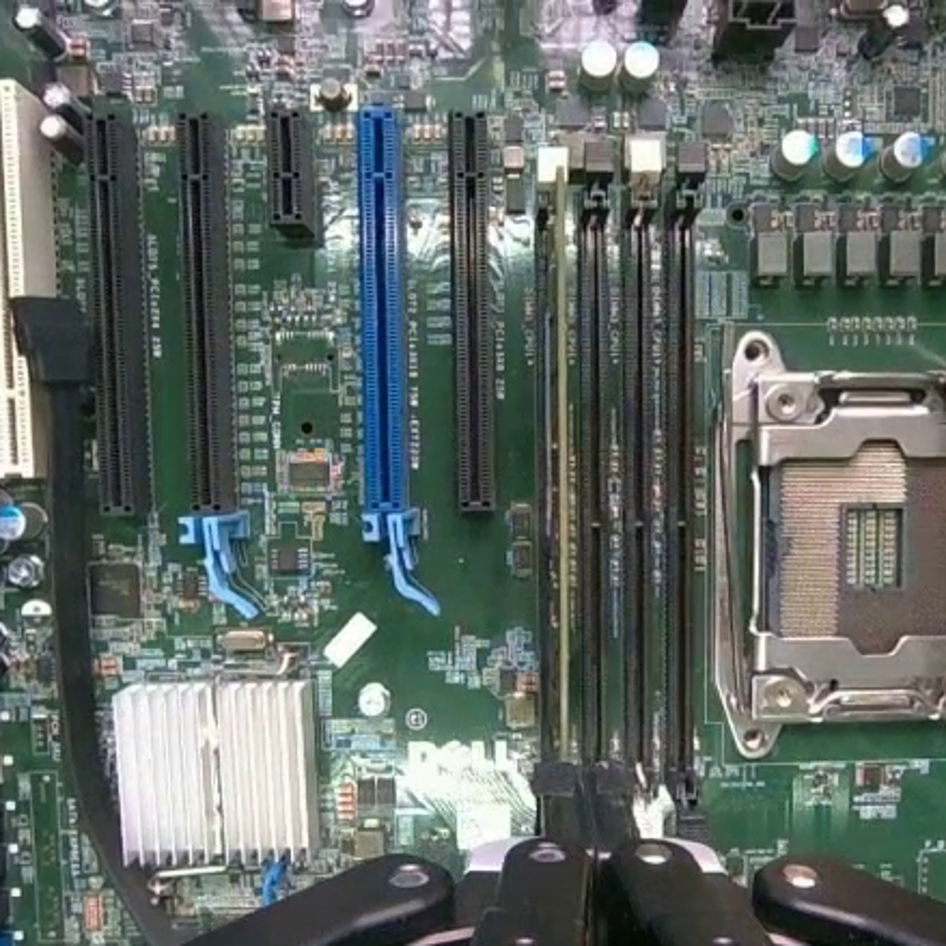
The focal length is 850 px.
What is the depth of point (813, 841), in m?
0.213
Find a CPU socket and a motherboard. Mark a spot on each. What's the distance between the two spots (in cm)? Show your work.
CPU socket: pixel (867, 511), depth ≈ 20.5 cm
Motherboard: pixel (565, 388), depth ≈ 19.9 cm
Difference in the image plane ≈ 7.8 cm
Depth difference = 20.5 − 19.9 = 0.6 cm
Distance = √(difference in the image plane² + depth difference²) = √(7.8² + 0.6²) = 7.8 cm
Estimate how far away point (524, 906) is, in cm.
9.4
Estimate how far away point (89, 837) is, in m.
0.200
